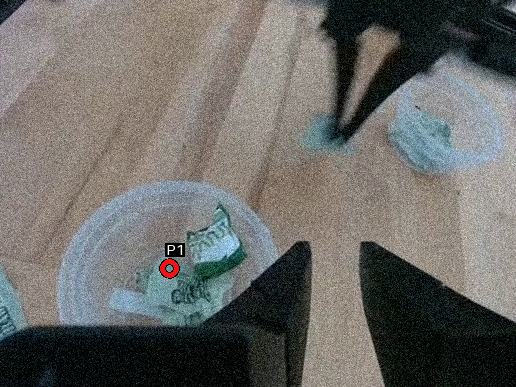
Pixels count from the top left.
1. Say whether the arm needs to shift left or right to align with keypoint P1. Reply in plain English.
Pretty sure it's left.
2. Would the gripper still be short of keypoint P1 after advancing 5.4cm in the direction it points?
Yep.
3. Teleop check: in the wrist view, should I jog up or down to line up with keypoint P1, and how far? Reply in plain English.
5.6cm down relative to the gripper axis.
